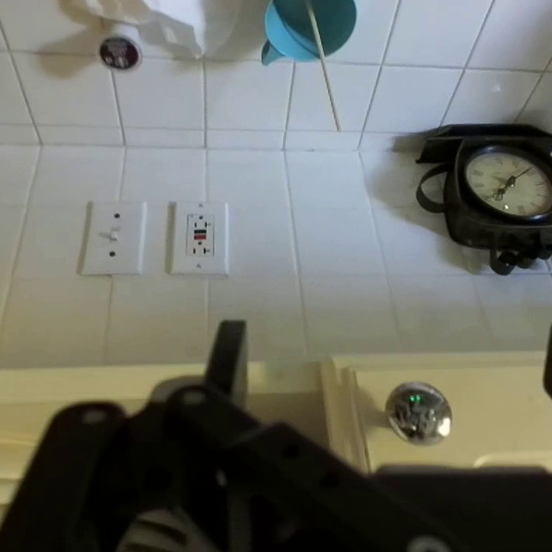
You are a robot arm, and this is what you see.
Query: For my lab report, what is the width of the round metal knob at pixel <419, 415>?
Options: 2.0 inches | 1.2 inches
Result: 1.2 inches
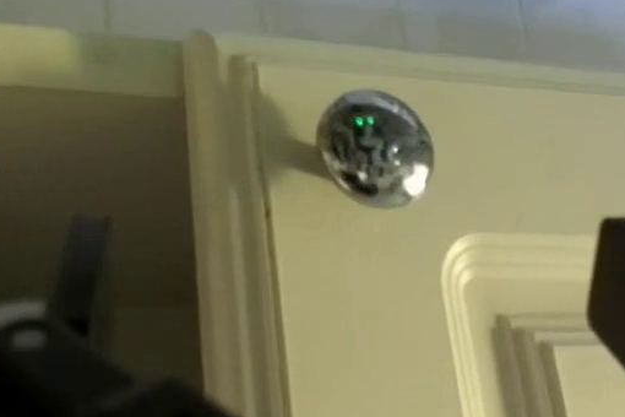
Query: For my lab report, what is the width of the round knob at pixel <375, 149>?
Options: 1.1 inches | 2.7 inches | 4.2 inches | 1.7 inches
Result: 1.1 inches
